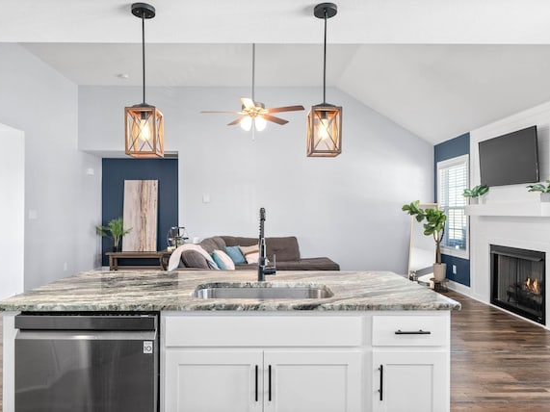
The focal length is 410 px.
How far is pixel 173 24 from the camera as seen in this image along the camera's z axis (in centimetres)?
246

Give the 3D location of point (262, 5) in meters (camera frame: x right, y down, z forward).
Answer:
(-0.07, -1.09, 2.26)

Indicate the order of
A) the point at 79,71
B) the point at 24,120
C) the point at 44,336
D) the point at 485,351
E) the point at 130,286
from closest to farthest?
1. the point at 44,336
2. the point at 130,286
3. the point at 485,351
4. the point at 24,120
5. the point at 79,71

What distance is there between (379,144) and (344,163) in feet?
2.17

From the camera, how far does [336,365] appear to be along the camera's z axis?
1779mm

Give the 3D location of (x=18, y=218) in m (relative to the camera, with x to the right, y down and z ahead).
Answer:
(-3.15, 0.16, 5.01)

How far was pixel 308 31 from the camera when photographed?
257cm

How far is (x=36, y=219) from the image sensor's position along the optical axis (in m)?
5.36

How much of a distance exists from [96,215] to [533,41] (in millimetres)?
6836

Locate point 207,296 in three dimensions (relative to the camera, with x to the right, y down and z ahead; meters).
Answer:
(-0.37, 0.49, 2.26)

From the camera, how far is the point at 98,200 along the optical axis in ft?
24.4

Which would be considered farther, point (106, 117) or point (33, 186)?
point (106, 117)

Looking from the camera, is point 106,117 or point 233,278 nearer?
point 233,278

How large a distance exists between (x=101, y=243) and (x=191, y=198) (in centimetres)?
216

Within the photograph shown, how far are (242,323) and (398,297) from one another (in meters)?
0.71

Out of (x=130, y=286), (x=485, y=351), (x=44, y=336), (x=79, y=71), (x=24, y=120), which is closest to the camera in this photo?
(x=44, y=336)

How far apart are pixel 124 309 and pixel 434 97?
4958mm

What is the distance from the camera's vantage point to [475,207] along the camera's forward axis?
5.44m

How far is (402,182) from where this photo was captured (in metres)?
6.97

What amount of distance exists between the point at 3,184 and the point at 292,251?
13.0 ft

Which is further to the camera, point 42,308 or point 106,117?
point 106,117

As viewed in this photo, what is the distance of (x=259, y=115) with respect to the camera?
457 centimetres

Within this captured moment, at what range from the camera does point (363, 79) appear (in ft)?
19.7
